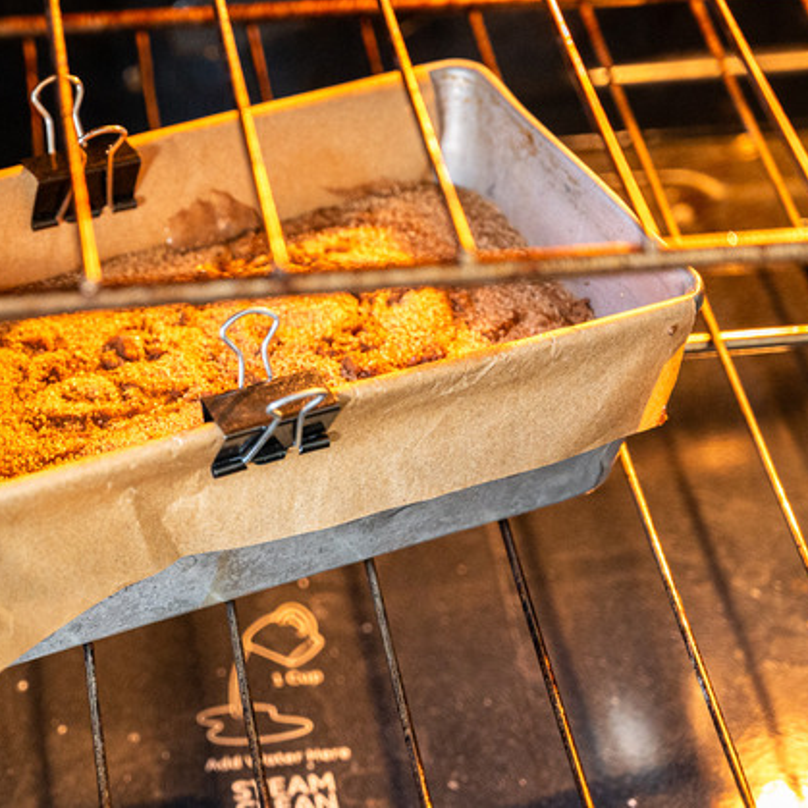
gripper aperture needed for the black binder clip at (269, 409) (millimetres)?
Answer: 31
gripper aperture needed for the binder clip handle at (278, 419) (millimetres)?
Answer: 14
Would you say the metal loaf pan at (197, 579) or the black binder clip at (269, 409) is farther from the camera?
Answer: metal loaf pan
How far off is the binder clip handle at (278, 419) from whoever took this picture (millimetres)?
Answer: 327
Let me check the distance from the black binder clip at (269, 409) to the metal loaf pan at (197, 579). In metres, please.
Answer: 0.072
